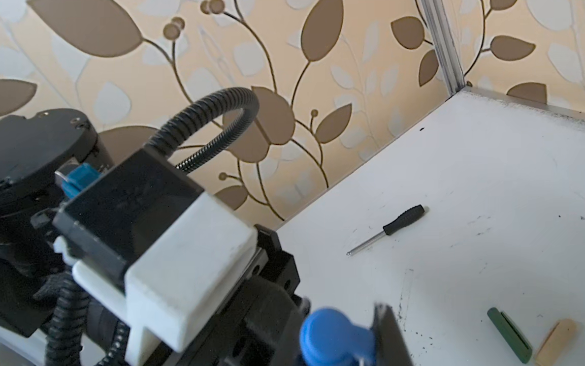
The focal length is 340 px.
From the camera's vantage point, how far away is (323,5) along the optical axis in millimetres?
666

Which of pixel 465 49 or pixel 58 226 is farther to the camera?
pixel 465 49

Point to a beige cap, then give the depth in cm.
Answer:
(556, 344), 33.5 cm

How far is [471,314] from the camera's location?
410 mm

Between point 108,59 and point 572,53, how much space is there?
2.576ft

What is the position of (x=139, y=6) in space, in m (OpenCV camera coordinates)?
(-0.258, -0.285, 0.590)

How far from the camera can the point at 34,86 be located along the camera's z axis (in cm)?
60.1

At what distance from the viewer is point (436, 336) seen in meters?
0.416

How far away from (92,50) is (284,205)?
18.30 inches

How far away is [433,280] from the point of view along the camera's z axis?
1.532 feet

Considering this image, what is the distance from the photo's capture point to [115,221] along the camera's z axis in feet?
0.332

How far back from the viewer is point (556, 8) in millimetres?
471

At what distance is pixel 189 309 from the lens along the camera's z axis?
95 millimetres

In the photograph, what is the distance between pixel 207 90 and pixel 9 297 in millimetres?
509

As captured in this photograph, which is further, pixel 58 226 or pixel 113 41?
pixel 113 41

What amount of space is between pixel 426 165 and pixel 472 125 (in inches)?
5.25

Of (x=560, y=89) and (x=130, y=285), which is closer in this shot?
(x=130, y=285)

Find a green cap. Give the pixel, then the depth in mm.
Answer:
[511, 334], 362 mm

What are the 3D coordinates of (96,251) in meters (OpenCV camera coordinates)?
(-0.051, 0.016, 0.102)
